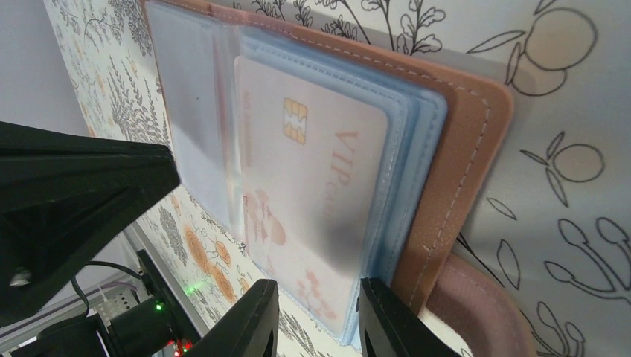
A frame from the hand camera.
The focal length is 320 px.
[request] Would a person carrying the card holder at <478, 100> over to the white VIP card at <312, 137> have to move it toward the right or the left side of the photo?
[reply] Left.
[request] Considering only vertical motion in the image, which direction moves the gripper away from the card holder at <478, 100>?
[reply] Down.
